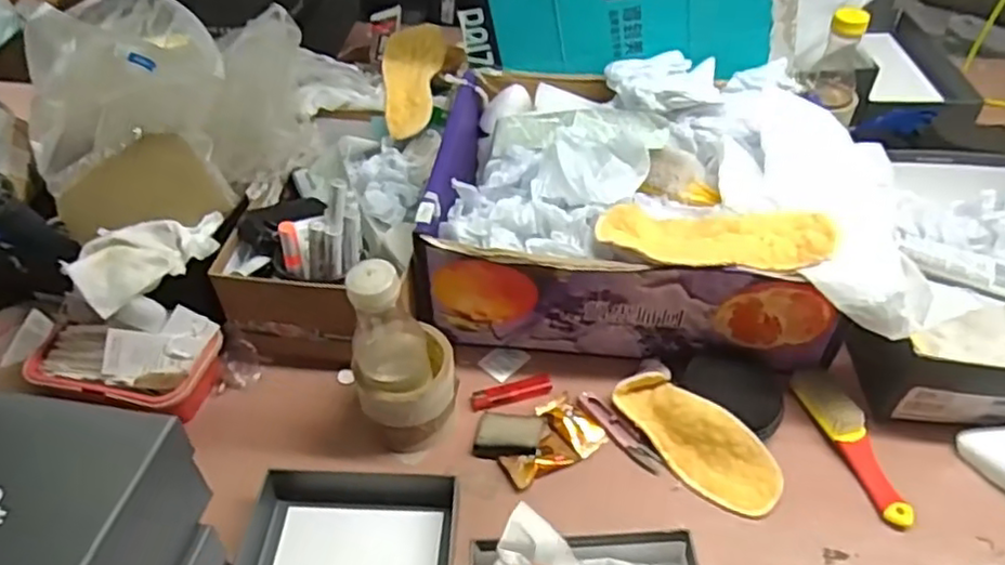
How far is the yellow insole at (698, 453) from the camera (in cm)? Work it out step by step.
Edges: (627, 377), (774, 507)
True size ≈ 17.6 cm
Size in pixels = sqrt((774 - 627)^2 + (507 - 377)^2) = 196 px
Focal length ≈ 720 px
Distance = focal length * true size / size in pixels = 720 * 17.6 / 196 = 64.7 cm
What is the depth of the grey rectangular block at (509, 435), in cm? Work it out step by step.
Edges: (474, 434), (541, 439)
True size ≈ 6.1 cm
Size in pixels = sqrt((541 - 474)^2 + (439 - 434)^2) = 67 px
Distance = focal length * true size / size in pixels = 720 * 6.1 / 67 = 65.6 cm
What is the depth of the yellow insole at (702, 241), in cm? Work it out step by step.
Edges: (595, 232), (838, 243)
True size ≈ 21.2 cm
Size in pixels = sqrt((838 - 595)^2 + (243 - 232)^2) = 243 px
Distance = focal length * true size / size in pixels = 720 * 21.2 / 243 = 62.8 cm
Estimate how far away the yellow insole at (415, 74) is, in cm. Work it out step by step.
Edges: (422, 24), (393, 139)
True size ≈ 14.4 cm
Size in pixels = sqrt((422 - 393)^2 + (139 - 24)^2) = 119 px
Distance = focal length * true size / size in pixels = 720 * 14.4 / 119 = 87.1 cm
